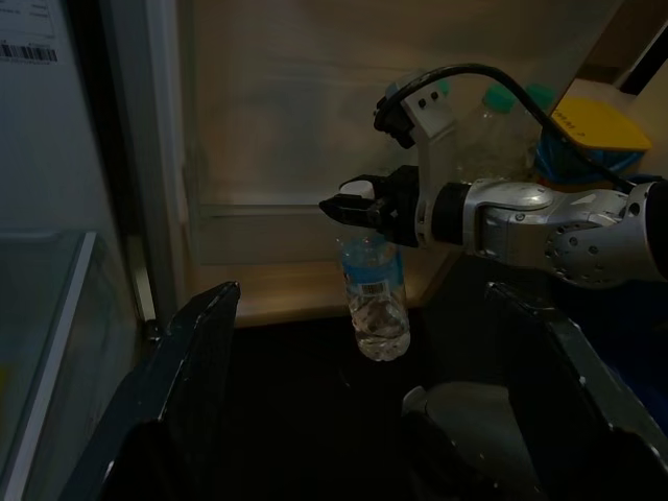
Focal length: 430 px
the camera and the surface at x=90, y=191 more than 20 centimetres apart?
Yes
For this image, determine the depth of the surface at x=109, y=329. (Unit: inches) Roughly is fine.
24 inches
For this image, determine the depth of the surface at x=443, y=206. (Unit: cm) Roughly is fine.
33 centimetres
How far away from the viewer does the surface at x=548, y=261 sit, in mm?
298 millimetres
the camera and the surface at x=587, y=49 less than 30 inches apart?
Yes
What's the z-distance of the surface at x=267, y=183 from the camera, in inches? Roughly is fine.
20 inches
